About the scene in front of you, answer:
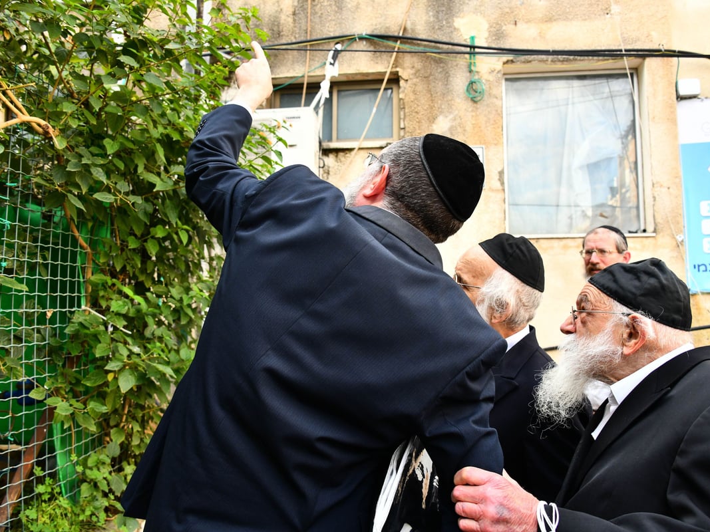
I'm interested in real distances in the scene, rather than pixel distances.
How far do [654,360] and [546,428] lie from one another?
0.58 meters

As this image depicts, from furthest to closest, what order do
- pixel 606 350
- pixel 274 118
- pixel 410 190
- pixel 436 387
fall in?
pixel 274 118 → pixel 606 350 → pixel 410 190 → pixel 436 387

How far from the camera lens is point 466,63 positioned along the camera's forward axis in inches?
236

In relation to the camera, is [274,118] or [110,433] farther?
[274,118]

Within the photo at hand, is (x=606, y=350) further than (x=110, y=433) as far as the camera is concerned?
No

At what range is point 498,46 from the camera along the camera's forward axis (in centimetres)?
593

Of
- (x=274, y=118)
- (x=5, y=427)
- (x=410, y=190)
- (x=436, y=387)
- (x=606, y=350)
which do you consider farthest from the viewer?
(x=274, y=118)

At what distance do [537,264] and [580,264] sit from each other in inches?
125

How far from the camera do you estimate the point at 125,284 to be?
9.80ft

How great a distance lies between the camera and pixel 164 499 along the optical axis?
1.41 meters

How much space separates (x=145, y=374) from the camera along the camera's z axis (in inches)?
108

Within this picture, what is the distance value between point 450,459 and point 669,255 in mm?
5172

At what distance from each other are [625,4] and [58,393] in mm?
6325

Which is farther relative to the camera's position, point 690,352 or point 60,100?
point 60,100

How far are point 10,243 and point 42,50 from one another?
89cm

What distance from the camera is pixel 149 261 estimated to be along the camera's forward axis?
9.93ft

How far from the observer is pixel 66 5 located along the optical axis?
93.3 inches

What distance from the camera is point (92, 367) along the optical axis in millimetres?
2767

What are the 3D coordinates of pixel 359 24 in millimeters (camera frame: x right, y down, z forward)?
(54, -2719, 6172)

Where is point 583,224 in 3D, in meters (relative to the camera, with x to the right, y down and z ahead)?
(2.48, -0.45, 5.92)

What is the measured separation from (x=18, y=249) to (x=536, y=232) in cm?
494

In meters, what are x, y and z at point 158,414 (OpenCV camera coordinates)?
(-1.09, 0.83, 3.06)

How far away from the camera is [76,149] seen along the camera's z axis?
8.35 ft
